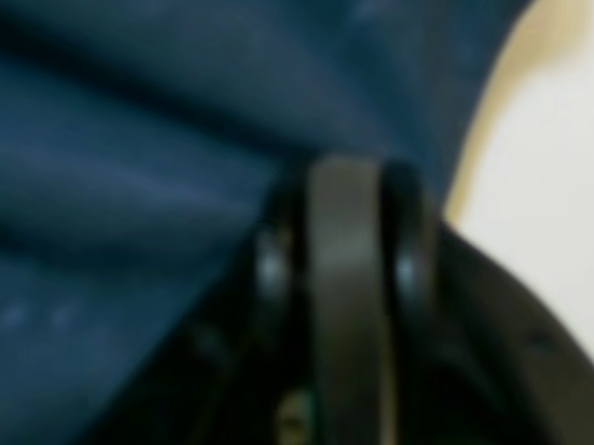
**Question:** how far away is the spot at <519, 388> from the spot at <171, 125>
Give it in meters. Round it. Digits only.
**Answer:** 0.06

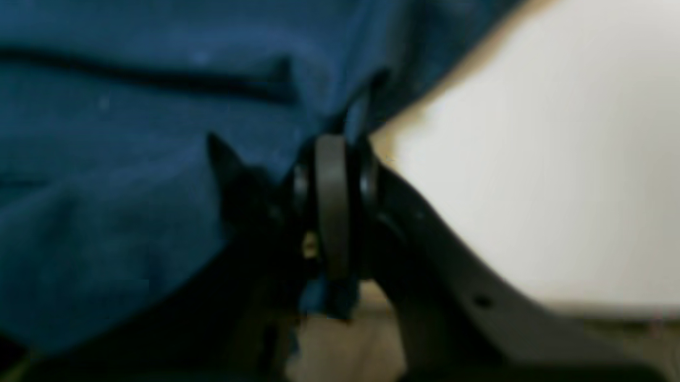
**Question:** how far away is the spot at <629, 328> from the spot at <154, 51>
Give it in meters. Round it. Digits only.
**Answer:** 0.20

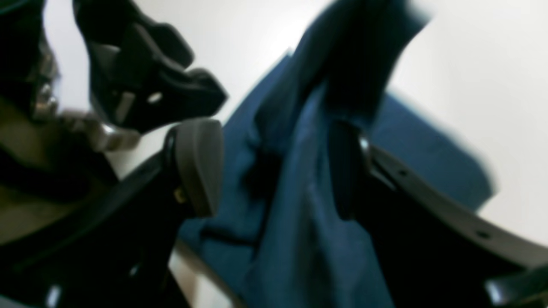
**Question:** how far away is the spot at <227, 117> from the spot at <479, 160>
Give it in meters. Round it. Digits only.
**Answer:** 0.24

